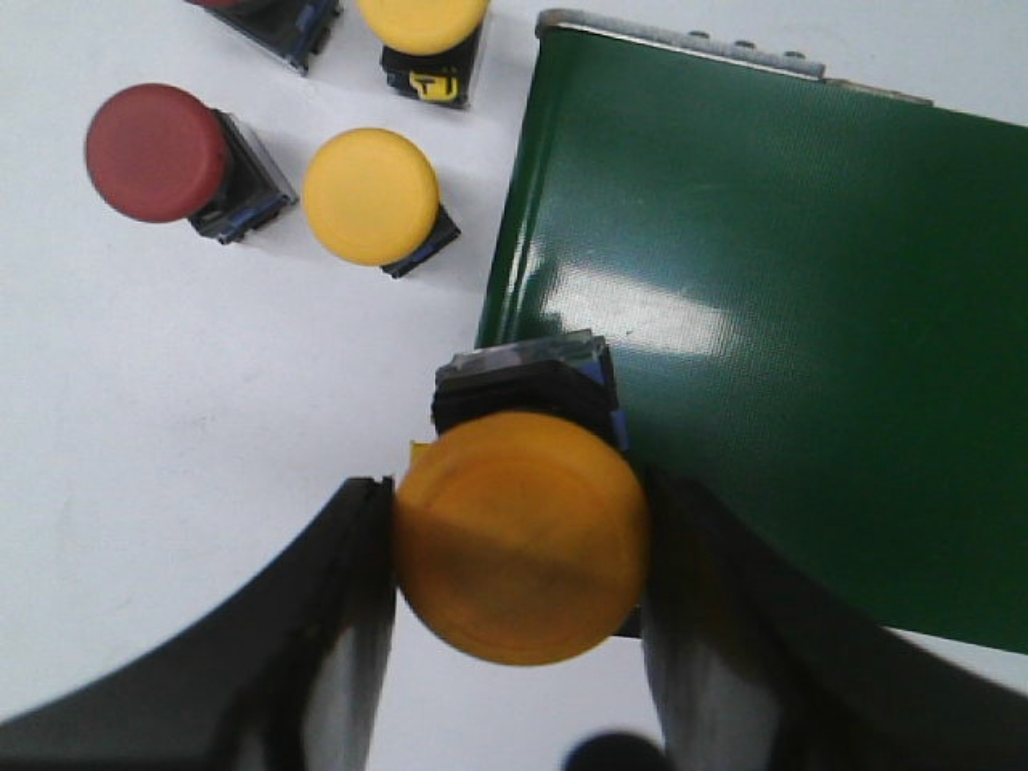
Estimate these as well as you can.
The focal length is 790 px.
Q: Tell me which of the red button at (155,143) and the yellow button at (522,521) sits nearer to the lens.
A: the yellow button
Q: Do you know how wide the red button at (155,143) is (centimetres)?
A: about 3.8cm
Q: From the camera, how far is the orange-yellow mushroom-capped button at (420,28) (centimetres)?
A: about 21.9cm
